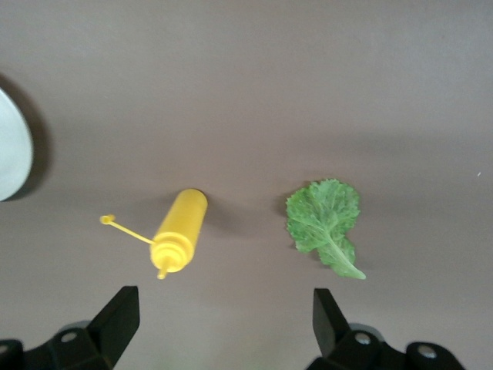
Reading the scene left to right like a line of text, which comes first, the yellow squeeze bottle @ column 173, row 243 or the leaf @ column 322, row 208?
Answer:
The yellow squeeze bottle.
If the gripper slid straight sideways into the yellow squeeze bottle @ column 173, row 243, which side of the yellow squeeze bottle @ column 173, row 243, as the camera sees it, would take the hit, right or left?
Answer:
Right.
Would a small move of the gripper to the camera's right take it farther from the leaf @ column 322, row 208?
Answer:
No.
